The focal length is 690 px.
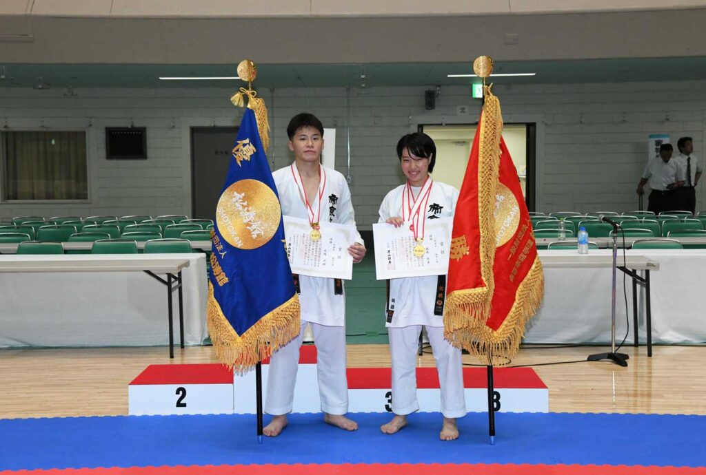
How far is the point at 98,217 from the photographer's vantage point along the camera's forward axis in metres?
11.9

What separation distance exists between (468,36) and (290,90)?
4757 mm

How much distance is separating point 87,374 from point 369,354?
6.91 ft

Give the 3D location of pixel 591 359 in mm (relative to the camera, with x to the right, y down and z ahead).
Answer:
(1793, 918, 5215)

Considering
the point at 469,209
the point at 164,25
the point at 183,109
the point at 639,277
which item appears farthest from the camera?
the point at 183,109

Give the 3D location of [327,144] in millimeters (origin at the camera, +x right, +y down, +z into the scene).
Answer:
(-212, -788, 5863)

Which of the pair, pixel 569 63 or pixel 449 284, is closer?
pixel 449 284

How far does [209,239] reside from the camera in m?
7.65

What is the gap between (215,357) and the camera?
5.41m

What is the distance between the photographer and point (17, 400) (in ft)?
14.4

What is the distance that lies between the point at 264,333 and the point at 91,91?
12.8 meters

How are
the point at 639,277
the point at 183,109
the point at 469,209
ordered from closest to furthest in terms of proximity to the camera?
1. the point at 469,209
2. the point at 639,277
3. the point at 183,109

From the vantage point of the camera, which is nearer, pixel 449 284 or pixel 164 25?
pixel 449 284

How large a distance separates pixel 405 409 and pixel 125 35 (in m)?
9.52

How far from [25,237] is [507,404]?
6.29 meters

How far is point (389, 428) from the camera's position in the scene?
346cm

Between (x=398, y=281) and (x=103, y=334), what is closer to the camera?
(x=398, y=281)

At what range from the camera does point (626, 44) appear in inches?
438

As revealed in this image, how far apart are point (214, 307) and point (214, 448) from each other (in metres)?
0.67

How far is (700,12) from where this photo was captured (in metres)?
10.8

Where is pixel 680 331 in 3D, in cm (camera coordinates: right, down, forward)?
(274, 79, 580)

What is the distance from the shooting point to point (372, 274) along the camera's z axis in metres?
9.88

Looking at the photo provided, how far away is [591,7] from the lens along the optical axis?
11.1m
